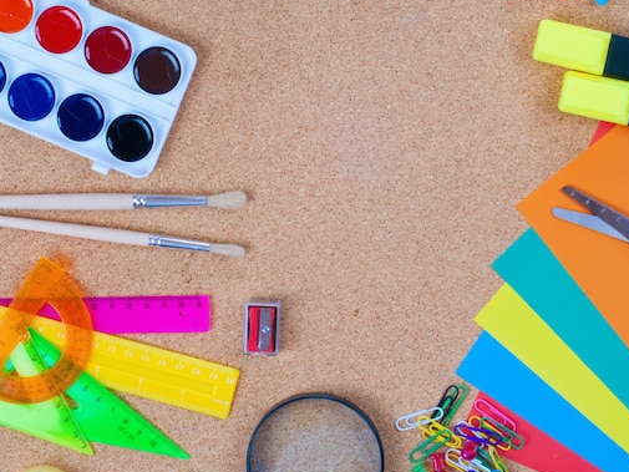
[INFO] estimated 3D distance, the point at (329, 166) to the plastic ruler near (152, 370): 14.8 centimetres
[INFO] the point at (204, 268) distance from lens: 68.0 centimetres
[INFO] the point at (11, 381)–the point at (204, 268) distance: 12.1 centimetres
[INFO] camera-to-green triangle ruler near (110, 414) distance: 68.3 centimetres
[INFO] the plastic ruler near (152, 370) camera range: 68.3 centimetres
[INFO] camera-to-point at (329, 166) distance: 67.7 centimetres
[INFO] the point at (11, 381) z-depth: 67.9 centimetres
